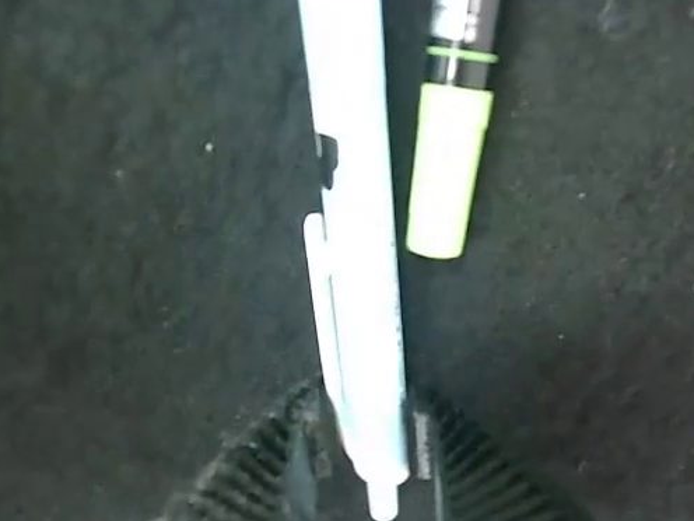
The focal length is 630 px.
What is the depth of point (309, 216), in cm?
10.8
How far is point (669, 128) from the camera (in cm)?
10.2
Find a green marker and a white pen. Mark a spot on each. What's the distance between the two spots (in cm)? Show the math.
Green marker: pixel (455, 97), depth ≈ 9.3 cm
White pen: pixel (350, 240), depth ≈ 9.8 cm
Gap across the image ≈ 2.6 cm
Depth gap = 9.8 − 9.3 = 0.5 cm
Total distance = √(gap across the image² + depth gap²) = √(2.6² + 0.5²) = 2.6 cm
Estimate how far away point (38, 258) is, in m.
0.11
